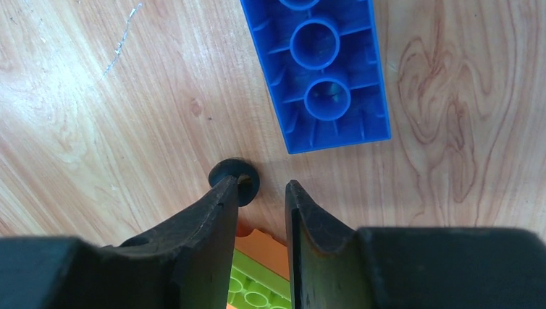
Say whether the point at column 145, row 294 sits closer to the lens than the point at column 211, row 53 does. yes
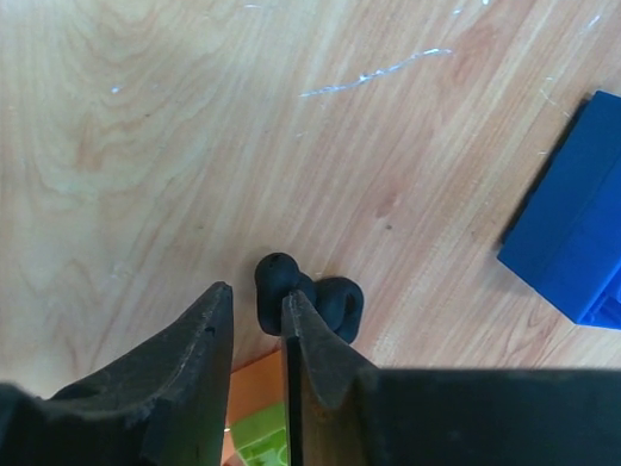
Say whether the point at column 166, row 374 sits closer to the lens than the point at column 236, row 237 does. yes
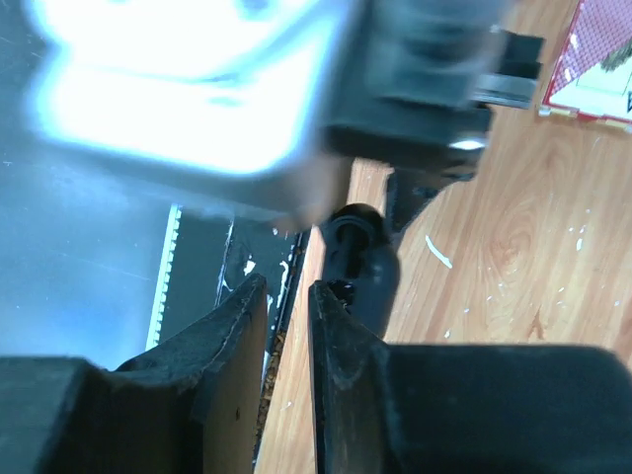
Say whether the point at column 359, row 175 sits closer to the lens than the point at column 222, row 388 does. no
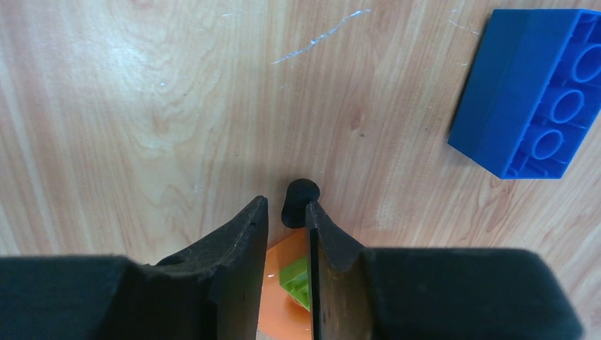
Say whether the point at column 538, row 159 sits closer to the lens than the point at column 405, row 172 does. yes
